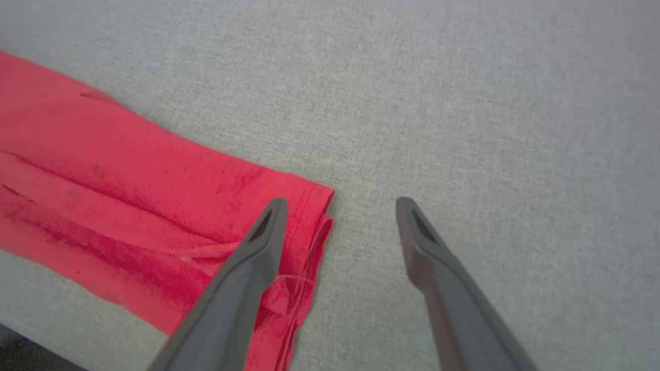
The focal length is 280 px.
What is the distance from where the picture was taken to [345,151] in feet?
0.639

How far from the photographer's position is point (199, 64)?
22.8cm

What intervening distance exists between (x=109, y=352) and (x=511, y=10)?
418 millimetres

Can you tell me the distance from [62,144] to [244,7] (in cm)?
18.4

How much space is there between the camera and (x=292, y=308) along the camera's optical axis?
0.162 meters

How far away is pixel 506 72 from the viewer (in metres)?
0.211

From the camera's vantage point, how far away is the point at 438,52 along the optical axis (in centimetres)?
22.0

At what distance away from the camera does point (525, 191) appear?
0.587 feet

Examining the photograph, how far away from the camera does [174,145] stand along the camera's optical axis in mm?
196

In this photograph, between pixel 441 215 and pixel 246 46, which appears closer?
pixel 441 215

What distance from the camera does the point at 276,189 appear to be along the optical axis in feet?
0.580

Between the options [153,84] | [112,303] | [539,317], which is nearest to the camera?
[539,317]

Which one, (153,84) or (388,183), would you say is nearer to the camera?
(388,183)

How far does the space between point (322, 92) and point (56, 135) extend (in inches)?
7.91

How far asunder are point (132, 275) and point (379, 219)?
0.537ft

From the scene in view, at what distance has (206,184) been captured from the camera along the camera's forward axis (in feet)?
0.610

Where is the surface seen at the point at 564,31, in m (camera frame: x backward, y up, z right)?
(-0.226, 0.134, 0.204)

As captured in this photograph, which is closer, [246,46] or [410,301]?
[410,301]

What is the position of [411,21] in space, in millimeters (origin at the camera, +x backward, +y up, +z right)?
(-233, 141, 70)

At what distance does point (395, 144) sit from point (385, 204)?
0.044 m

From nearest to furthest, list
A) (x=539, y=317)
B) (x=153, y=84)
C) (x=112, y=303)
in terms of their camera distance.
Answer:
(x=539, y=317), (x=112, y=303), (x=153, y=84)

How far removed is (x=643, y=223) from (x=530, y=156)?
0.086 m

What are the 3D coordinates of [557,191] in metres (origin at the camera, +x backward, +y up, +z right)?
(-0.178, -0.004, 0.154)
